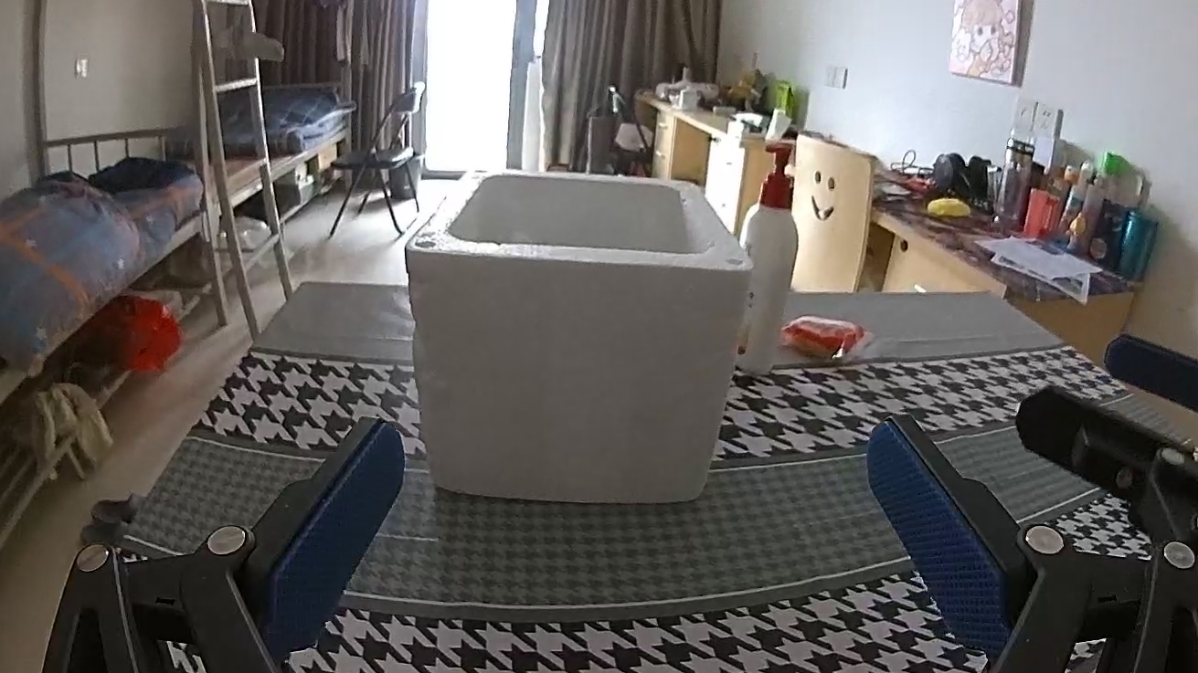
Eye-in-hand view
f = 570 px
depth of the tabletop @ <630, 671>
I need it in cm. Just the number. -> 20.9
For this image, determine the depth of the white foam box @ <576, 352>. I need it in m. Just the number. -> 0.272
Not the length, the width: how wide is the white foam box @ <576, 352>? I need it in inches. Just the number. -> 6.4
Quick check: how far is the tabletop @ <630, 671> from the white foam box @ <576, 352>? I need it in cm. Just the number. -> 16.0
